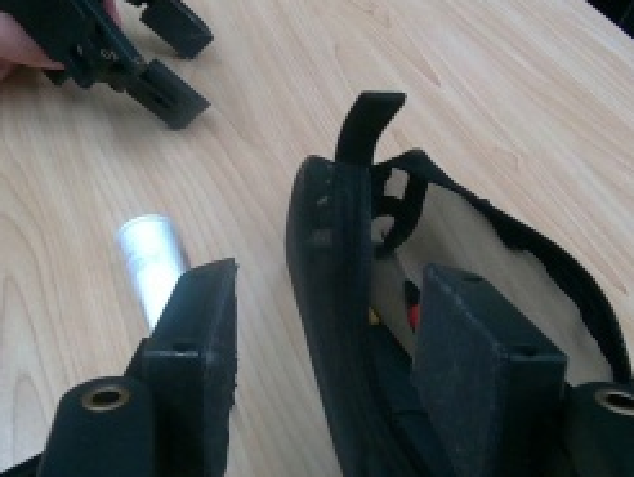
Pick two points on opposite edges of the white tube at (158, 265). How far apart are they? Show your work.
Real size: about 2.5 cm
Endpoints: (129, 278), (185, 255)
Size in the image = sqrt((185 - 129)^2 + (278 - 255)^2) = 61 px
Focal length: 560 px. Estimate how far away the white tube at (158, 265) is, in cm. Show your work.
Depth = focal length * real size / size in the image = 560 * 2.5 / 61 = 23.0 cm
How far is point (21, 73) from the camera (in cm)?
33.1
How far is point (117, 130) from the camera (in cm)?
31.1
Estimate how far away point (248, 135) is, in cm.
32.1
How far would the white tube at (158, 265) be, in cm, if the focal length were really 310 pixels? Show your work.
Depth = focal length * real size / size in the image = 310 * 2.5 / 61 = 12.7 cm
